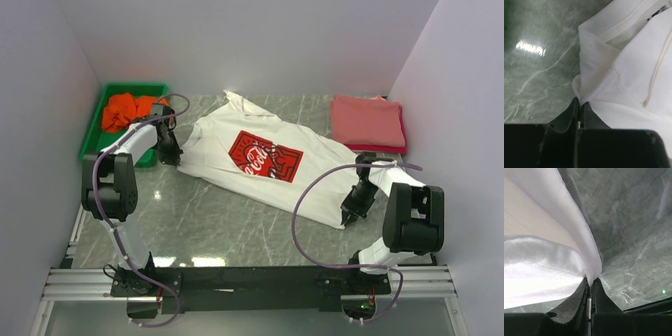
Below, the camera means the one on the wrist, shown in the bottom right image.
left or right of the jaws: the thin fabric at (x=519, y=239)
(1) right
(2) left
(2)
